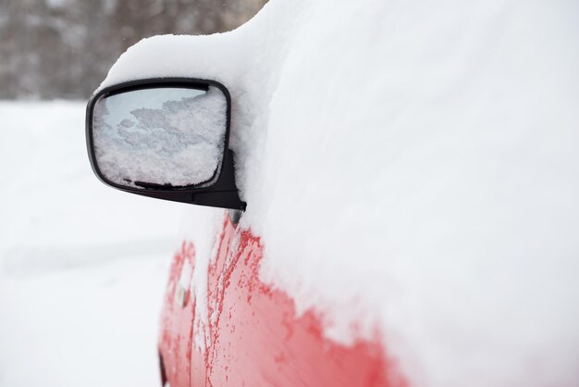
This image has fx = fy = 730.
In three-dimensional space, how far apart are the black mirror frame at x=182, y=194 and the side mirror housing at x=164, y=140? -> 7.3 cm
For a two-finger grasp, how wide is the side mirror housing? -> 19.6 cm
I'd like the distance from the camera to the black mirror frame. -> 93.0 cm
Grasp planning: width of the black mirror frame? -> 17.4 cm
